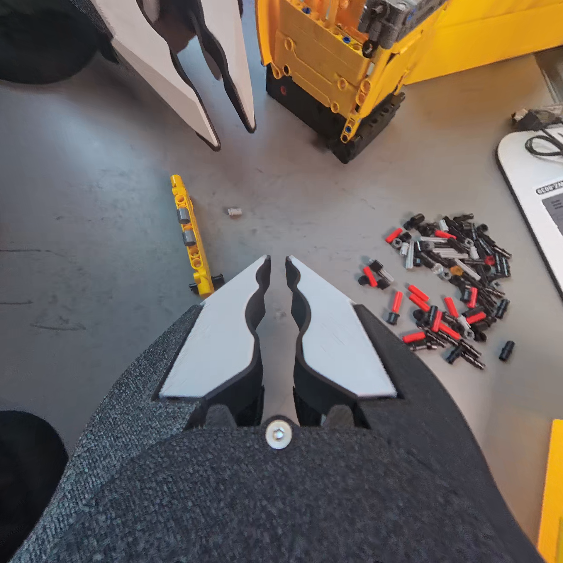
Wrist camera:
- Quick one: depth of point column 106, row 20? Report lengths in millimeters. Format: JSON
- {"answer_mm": 115}
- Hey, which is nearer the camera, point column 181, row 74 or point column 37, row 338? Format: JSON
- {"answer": "point column 181, row 74"}
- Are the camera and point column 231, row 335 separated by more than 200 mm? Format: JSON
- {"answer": false}
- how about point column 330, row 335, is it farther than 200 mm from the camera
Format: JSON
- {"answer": false}
